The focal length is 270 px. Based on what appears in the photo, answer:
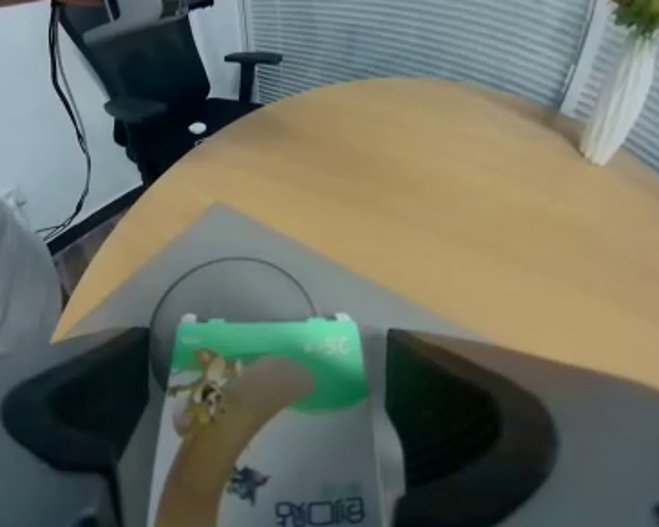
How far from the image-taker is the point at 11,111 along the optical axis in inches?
21.02

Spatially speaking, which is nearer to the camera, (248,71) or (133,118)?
(133,118)

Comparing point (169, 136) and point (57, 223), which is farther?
point (57, 223)

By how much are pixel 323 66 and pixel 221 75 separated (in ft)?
2.288

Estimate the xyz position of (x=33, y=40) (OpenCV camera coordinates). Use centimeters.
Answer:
(-116.6, -86.2, 43.6)

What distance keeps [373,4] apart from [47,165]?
158.4 centimetres

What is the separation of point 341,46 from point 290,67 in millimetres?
290

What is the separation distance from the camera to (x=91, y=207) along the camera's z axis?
1121mm

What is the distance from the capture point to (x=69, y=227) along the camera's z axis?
41.71 inches

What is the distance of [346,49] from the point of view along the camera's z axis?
784mm

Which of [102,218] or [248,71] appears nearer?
[248,71]

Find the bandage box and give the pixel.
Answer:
(259, 464)

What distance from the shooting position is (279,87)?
1.084 m

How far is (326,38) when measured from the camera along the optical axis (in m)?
0.787

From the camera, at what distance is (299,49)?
2.881ft

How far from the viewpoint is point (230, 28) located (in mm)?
982

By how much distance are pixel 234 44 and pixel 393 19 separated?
916 millimetres

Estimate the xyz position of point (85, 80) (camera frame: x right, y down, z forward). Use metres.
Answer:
(-1.087, -0.805, 0.731)
